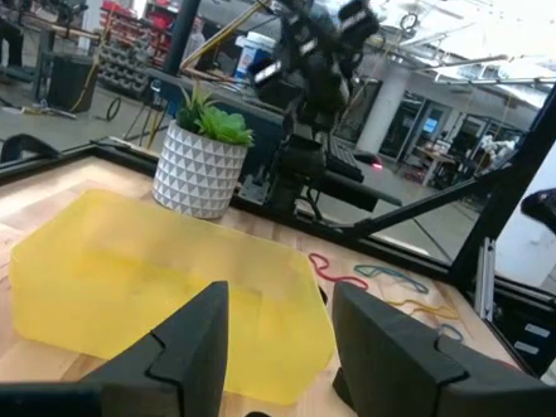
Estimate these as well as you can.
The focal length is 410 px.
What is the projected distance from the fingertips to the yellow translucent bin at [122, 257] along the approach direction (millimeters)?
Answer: 233
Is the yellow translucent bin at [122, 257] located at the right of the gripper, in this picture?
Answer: no
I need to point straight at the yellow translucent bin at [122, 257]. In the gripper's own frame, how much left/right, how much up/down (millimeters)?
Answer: 119 to the left / 92 down
